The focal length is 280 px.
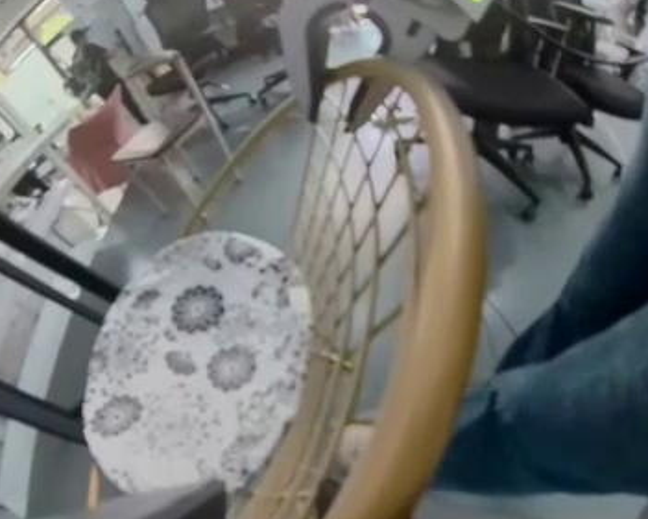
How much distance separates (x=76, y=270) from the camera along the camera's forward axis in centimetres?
47.3

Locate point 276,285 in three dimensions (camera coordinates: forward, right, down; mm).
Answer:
(358, -61, 32)

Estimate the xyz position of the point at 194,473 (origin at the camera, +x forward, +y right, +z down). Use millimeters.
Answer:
(215, -135, 226)

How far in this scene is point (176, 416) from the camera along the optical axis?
268 millimetres

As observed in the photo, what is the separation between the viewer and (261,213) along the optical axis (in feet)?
3.99

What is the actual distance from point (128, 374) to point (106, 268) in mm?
1236

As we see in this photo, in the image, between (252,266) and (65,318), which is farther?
(65,318)

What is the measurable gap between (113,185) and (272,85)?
1362 millimetres

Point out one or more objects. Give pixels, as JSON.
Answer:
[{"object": "gold hoop", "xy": [386, 423]}]

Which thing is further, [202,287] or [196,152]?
[196,152]

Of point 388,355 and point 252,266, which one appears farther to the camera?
point 388,355

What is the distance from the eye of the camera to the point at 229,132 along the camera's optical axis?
1790mm

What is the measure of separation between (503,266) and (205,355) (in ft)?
3.24

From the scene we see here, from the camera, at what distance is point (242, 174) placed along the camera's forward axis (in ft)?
4.70

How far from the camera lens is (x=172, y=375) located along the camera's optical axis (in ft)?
1.01

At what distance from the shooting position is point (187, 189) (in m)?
1.09

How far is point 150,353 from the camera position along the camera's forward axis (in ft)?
1.09

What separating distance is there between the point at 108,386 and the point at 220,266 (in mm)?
243
